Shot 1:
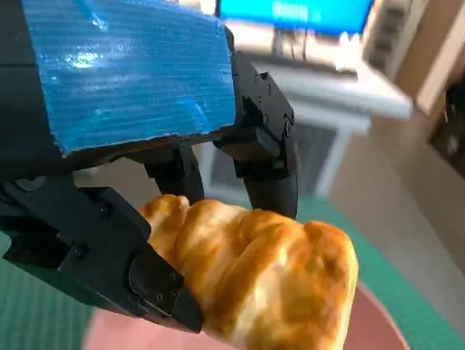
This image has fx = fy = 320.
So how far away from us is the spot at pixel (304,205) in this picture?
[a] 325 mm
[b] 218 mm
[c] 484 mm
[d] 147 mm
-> [c] 484 mm
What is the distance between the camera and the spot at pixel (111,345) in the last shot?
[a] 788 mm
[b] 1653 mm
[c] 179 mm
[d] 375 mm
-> [c] 179 mm
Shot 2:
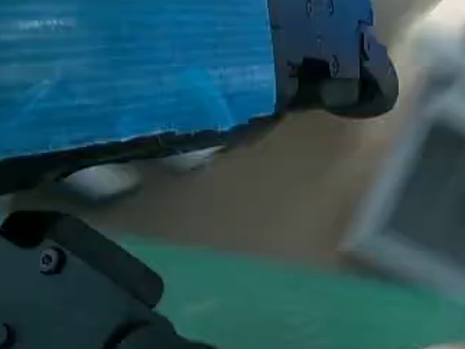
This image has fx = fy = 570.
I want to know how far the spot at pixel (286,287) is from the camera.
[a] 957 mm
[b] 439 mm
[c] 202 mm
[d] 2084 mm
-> [b] 439 mm
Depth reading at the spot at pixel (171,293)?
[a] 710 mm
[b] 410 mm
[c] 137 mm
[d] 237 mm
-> [b] 410 mm
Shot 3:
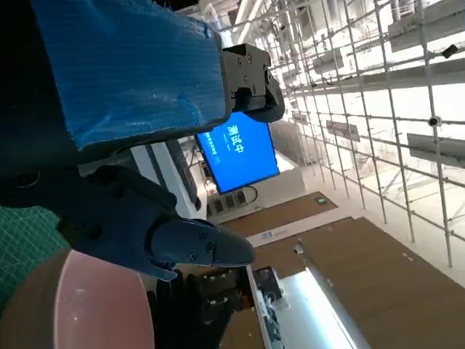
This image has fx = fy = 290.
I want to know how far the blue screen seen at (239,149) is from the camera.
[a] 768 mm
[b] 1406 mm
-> [b] 1406 mm
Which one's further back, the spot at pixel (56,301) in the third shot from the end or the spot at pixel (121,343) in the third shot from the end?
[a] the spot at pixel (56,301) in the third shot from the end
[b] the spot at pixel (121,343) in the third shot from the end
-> [a] the spot at pixel (56,301) in the third shot from the end
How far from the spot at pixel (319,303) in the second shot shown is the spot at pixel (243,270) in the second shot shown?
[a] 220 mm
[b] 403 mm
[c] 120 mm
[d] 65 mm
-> [d] 65 mm
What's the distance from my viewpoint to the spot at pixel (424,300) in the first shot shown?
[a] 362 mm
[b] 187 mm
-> [a] 362 mm
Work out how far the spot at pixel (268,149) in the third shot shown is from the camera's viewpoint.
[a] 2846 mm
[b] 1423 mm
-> [b] 1423 mm
